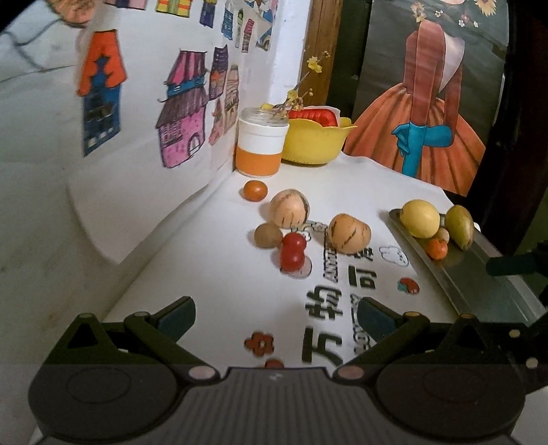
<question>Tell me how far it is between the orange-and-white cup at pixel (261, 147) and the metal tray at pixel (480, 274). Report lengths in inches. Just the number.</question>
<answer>15.3</answer>
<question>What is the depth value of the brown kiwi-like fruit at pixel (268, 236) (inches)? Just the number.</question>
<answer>10.1</answer>
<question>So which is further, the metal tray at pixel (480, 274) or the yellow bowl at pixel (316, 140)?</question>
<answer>yellow bowl</answer>
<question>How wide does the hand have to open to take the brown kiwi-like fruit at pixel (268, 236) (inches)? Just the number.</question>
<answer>1.2</answer>
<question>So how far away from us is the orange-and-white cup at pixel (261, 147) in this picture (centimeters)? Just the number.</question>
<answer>38.4</answer>
